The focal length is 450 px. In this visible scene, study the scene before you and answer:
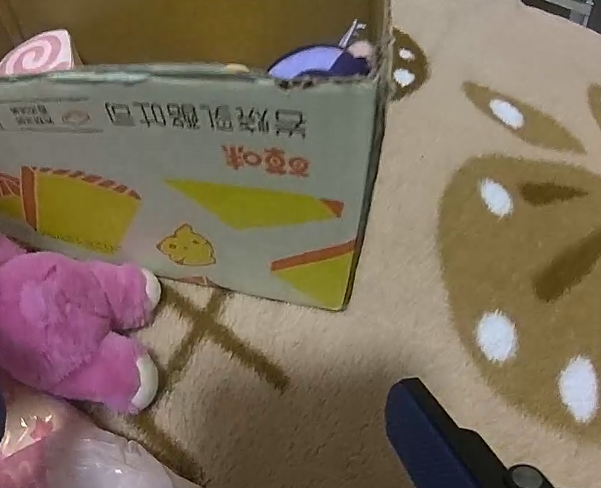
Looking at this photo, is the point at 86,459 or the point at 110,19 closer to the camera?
the point at 86,459

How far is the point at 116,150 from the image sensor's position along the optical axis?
0.129m

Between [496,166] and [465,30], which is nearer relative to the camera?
[496,166]

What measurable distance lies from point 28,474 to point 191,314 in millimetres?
94

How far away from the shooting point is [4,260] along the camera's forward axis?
5.71 inches

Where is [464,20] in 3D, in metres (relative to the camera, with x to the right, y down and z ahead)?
(0.159, -0.197, 0.358)

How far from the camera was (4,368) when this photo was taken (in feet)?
0.430

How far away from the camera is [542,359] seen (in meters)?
0.172

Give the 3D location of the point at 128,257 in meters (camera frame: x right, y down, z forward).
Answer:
(-0.074, 0.006, 0.186)

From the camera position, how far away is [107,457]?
125 mm

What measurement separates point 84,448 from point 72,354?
33 mm

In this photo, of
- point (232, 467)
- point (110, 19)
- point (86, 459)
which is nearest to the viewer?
point (86, 459)

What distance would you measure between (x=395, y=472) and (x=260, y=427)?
5.4 centimetres

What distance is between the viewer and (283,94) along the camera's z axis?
104 mm

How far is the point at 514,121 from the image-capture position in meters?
0.265

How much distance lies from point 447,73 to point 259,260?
21.7 centimetres

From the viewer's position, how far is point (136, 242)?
0.569 feet

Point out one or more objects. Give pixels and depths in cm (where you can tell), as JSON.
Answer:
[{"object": "pink swirl roll plush", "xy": [37, 56], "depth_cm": 21.3}, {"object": "cardboard box", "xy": [125, 176], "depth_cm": 13.9}, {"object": "purple doll", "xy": [319, 64]}, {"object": "pink plush bear", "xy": [51, 315], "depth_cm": 13.0}]
